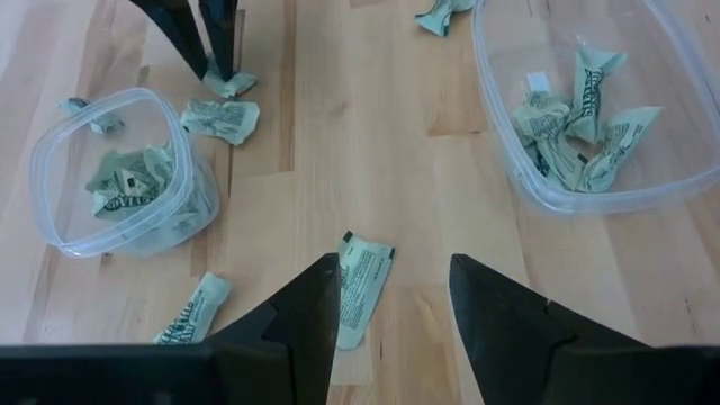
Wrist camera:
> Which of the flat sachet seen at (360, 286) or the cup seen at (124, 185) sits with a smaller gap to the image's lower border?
The flat sachet
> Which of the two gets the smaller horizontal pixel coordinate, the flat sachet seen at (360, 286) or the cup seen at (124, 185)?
The cup
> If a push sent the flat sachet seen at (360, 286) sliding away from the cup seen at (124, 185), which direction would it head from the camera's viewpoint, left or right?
Right
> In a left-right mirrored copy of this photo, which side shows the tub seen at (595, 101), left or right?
Left
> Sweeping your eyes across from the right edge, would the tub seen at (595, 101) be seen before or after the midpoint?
Before
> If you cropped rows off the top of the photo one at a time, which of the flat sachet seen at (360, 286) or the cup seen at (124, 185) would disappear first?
The cup
